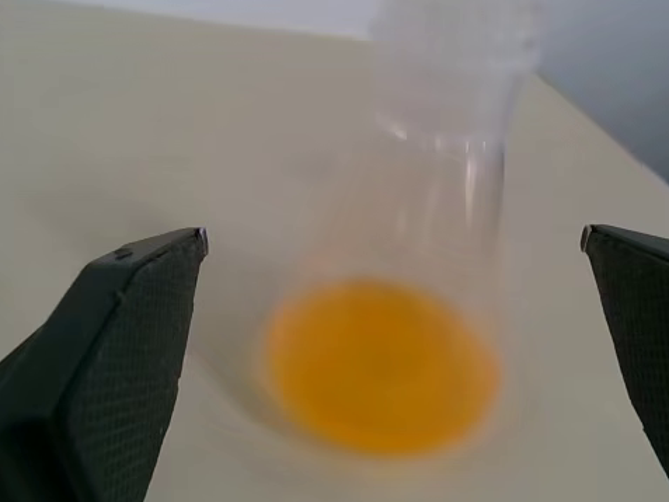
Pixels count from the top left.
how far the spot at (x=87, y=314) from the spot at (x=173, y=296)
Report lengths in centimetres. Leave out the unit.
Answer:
2.1
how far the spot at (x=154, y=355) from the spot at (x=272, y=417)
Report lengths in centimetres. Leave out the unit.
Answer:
14.3
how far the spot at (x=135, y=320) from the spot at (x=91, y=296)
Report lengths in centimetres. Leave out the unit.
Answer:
0.6
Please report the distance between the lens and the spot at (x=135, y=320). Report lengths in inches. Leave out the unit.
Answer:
2.9
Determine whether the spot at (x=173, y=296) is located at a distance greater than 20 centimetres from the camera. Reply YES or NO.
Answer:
NO
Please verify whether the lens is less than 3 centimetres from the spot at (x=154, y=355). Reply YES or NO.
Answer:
NO
